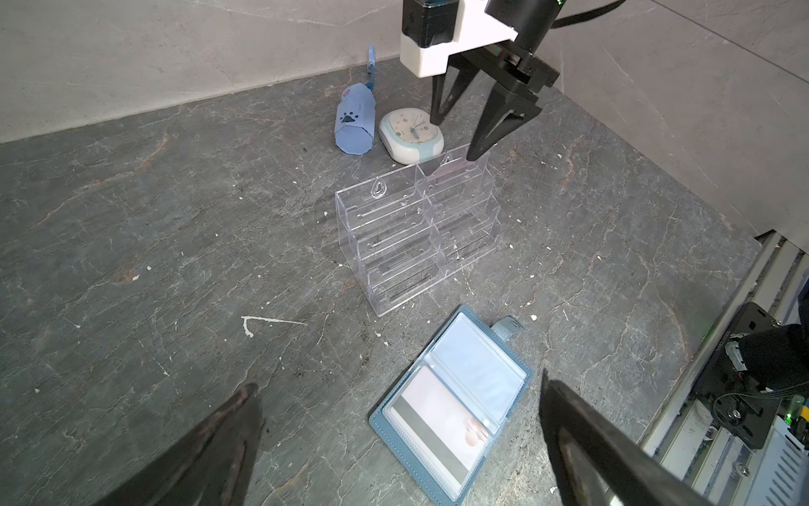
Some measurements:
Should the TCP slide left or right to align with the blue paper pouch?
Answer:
Left
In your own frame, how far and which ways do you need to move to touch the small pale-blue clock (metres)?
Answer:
0.019m to the right / 0.023m up / 0.419m forward
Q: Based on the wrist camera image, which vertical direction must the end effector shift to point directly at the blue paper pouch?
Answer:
Up
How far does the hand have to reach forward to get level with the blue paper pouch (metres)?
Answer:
0.377m
